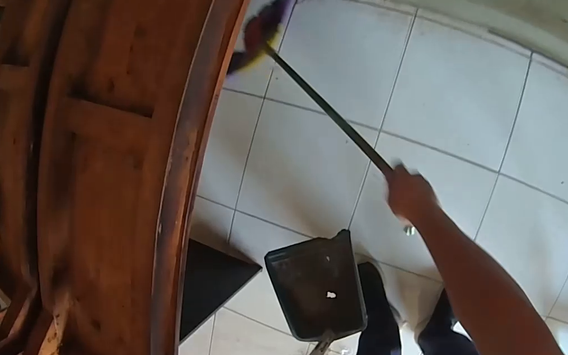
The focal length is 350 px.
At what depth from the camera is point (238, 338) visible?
1.317 m

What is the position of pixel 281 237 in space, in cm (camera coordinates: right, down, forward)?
(-0.8, 21.2, 121.2)

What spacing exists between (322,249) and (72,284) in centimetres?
63.5

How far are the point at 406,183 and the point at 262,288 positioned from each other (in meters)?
0.831

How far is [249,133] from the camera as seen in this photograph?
119.2cm

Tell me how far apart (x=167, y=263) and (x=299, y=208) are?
775 millimetres

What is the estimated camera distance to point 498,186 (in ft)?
3.078

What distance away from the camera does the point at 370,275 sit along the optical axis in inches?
41.70

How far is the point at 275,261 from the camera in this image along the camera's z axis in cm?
96.6

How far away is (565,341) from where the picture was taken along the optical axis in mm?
869

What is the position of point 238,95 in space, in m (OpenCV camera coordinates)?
(-0.166, -0.292, 1.196)

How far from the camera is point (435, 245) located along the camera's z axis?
0.430 metres

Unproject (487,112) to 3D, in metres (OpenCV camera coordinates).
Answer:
(0.631, -0.223, 0.937)

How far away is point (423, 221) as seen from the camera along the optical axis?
473mm

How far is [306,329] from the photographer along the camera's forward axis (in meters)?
0.874

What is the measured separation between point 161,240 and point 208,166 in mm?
906
